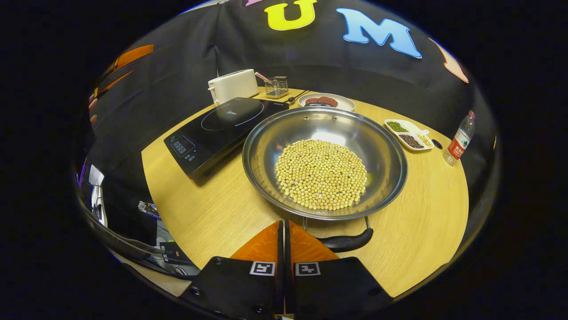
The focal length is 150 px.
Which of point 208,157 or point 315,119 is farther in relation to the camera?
point 315,119

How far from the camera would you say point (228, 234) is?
0.189m

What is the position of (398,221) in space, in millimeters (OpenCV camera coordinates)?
(200, 114, 170)

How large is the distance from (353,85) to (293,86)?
351 mm

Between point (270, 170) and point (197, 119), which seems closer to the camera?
point (270, 170)

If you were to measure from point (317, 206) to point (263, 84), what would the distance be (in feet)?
2.849

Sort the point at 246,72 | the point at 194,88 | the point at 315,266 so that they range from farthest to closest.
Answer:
the point at 194,88 > the point at 246,72 > the point at 315,266

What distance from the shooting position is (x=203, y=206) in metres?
0.228

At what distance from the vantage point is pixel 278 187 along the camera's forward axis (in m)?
0.235

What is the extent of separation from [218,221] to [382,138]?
1.171 ft

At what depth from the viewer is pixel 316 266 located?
0.061m

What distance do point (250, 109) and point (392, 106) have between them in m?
0.605

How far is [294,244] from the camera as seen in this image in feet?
0.316

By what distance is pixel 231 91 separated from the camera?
0.491 meters

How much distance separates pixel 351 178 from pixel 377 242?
0.137m

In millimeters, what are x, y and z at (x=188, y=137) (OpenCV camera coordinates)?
(-254, -80, 308)

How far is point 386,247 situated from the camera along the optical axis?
142 mm

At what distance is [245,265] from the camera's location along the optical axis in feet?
0.200

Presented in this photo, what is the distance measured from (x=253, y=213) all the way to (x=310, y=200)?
97 millimetres

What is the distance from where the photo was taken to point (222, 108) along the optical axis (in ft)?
1.386

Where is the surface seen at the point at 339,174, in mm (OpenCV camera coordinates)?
(100, 23, 246)

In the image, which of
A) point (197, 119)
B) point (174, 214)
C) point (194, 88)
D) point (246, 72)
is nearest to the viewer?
point (174, 214)

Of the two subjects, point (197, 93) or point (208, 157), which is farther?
point (197, 93)
